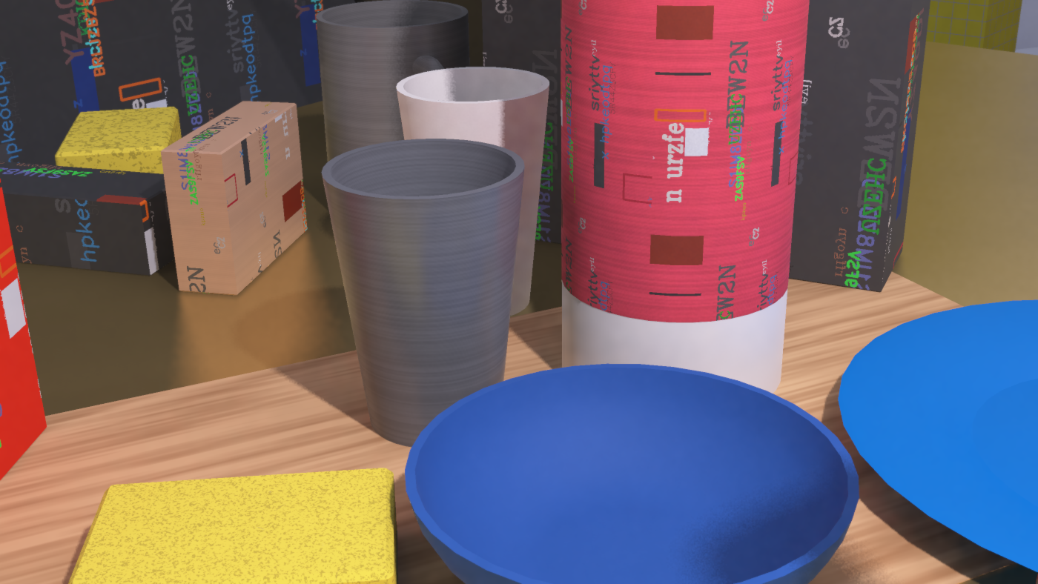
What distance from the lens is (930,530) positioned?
0.394 m

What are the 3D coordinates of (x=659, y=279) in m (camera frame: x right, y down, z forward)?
(0.050, -0.005, 0.441)

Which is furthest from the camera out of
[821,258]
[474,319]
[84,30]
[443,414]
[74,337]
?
[84,30]

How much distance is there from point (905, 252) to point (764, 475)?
26.1cm

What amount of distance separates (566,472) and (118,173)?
0.332 meters

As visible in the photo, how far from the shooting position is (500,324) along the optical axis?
439mm

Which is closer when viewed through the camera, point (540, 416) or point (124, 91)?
point (540, 416)

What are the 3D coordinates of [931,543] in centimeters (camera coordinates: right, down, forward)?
(12.9, 7.9, 38.7)

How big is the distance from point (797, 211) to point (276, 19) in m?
0.593

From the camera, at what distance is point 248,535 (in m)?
0.354

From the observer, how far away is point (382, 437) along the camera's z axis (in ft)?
1.489

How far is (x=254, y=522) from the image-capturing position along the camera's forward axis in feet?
1.182

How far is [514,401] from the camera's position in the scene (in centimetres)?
41.4

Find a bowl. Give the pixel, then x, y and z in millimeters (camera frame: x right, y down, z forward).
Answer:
(630, 481), at (37, 63, 412)

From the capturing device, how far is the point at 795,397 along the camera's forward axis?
0.477 meters

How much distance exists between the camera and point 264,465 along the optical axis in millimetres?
437

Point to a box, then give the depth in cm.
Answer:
(234,196), 56.8 cm

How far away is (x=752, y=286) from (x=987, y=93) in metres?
0.542

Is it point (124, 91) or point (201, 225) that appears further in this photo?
point (124, 91)
